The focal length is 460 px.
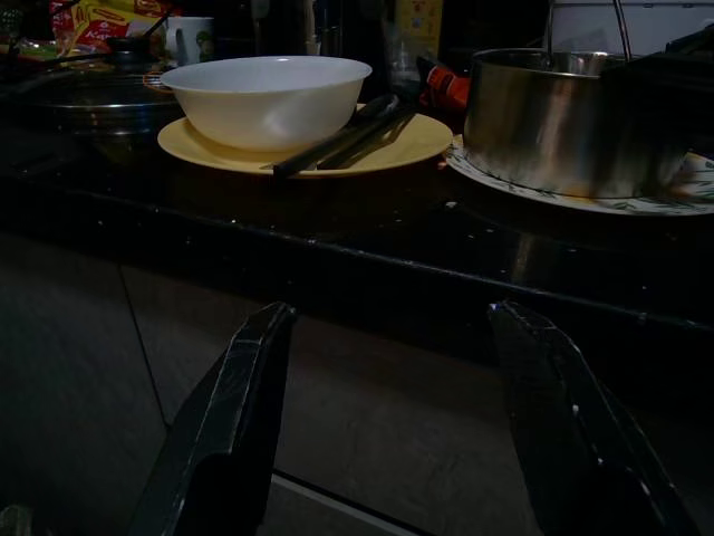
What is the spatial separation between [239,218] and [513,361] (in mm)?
182

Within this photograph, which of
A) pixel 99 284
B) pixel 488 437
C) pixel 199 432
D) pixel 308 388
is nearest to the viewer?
pixel 199 432

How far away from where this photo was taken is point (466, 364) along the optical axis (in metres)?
0.234

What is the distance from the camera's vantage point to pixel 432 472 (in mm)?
280

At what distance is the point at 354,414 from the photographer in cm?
28.6

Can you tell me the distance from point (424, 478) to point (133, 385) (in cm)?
25.9

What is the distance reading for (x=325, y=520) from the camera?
0.352 meters

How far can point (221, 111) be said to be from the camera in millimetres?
286

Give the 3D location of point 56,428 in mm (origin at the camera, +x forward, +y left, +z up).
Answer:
(487, 333, -179)

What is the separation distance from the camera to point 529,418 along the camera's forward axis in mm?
85

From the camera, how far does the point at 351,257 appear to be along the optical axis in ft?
0.701

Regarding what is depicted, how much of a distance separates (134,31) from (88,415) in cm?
51.2

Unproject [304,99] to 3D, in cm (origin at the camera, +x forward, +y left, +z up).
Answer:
(28.3, 3.7, 10.2)

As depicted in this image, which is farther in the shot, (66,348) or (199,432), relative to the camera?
(66,348)

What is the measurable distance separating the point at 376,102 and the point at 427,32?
0.793 ft

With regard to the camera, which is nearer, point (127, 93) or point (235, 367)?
point (235, 367)

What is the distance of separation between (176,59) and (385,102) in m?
0.398

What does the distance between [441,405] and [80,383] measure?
13.89 inches

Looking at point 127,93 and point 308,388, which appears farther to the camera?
point 127,93

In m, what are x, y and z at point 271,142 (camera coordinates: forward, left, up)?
(0.300, 0.060, 0.080)

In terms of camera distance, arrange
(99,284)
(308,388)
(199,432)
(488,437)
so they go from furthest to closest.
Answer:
1. (99,284)
2. (308,388)
3. (488,437)
4. (199,432)

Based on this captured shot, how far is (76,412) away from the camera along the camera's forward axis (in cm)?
45.2

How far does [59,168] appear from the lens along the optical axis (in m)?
0.311
